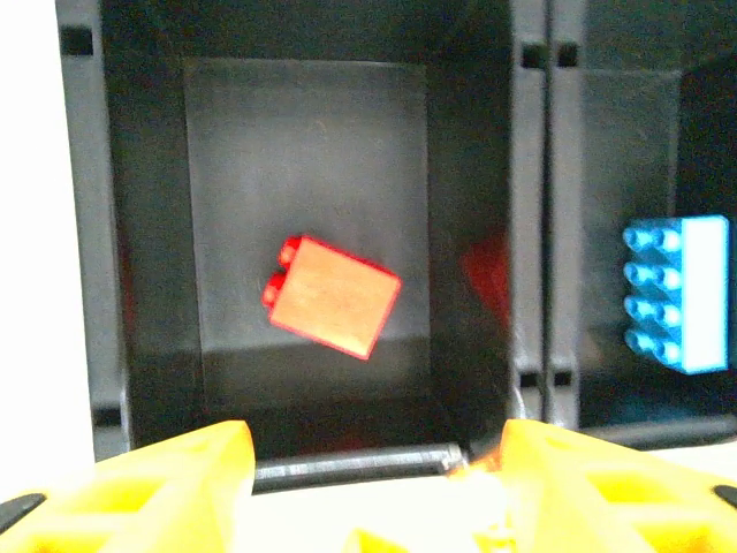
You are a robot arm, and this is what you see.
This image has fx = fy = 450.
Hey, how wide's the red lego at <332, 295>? roughly 3.4 centimetres
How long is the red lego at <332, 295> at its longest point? roughly 4.8 centimetres
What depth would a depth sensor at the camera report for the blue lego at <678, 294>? roughly 18.9 centimetres
